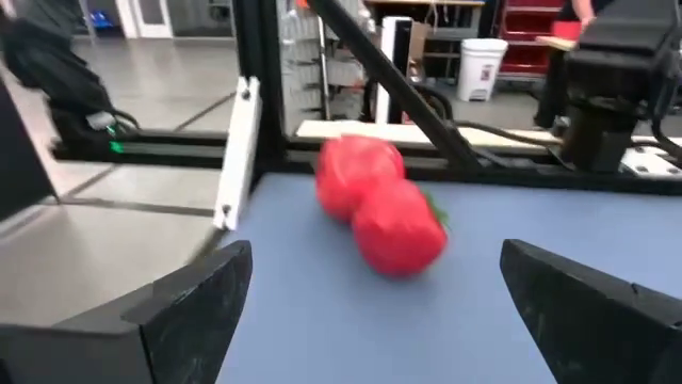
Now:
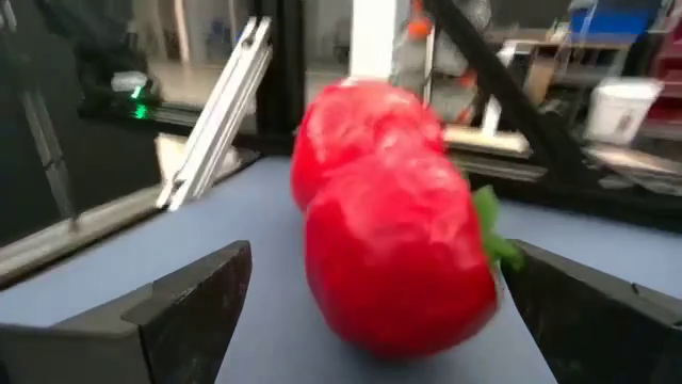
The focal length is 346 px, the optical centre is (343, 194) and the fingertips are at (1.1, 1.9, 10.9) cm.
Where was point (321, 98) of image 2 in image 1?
[332, 148]
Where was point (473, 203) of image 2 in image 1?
[428, 204]
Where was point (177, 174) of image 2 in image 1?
[221, 203]
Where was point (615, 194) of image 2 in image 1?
[485, 170]
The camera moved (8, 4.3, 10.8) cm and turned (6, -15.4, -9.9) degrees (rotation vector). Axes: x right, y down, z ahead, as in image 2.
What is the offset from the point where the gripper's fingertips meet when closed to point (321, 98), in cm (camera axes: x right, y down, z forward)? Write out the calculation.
Match in image 1: (332, 148)
Lens distortion: small
With the camera's turn undone = (332, 148) rotated by (-6, 15.4, 9.9) degrees = (431, 191)
Parallax in x = 431 - 321 = 110 px
Pixels from centre = 431 - 343 = 88 px
Depth = (focal length * move right - pixels from centre * move ahead) / parallax = (346 * 8 - 88 * 10.8) / 110 = (2768 - 950.4) / 110 = 1817.6 / 110 = 16.5 cm
Right of the camera = (x - centre x) * depth / focal length = (321 - 343) * 16.5 / 346 = -1.0 cm
Down from the camera = (y - centre y) * depth / focal length = (98 - 194) * 16.5 / 346 = -4.6 cm
From the fingertips = (right, down, depth) - fingertips = (-1.0, -4.6, 16.5) - (1.1, 1.9, 10.9) = (-2.1, -6.5, 5.6) cm
Between the fingers? no
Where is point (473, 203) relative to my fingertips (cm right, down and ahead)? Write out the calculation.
Match in image 1: (428, 204)
Lens distortion: small
With the camera's turn undone = (428, 204) rotated by (-6, 15.4, 9.9) degrees = (531, 269)
Parallax in y = 269 - 203 = 66 px
Pixels from centre = 269 - 194 = 75 px
Depth = (focal length * move down - pixels from centre * move ahead) / parallax = (346 * 4.3 - 75 * 10.8) / 66 = (1487.8 - 810) / 66 = 677.8 / 66 = 10.3 cm
Right of the camera = (x - centre x) * depth / focal length = (473 - 343) * 10.3 / 346 = 3.9 cm
Down from the camera = (y - centre y) * depth / focal length = (203 - 194) * 10.3 / 346 = 0.3 cm
From the fingertips = (right, down, depth) - fingertips = (3.9, 0.3, 10.3) - (1.1, 1.9, 10.9) = (2.8, -1.6, -0.6) cm
Between the fingers? maybe
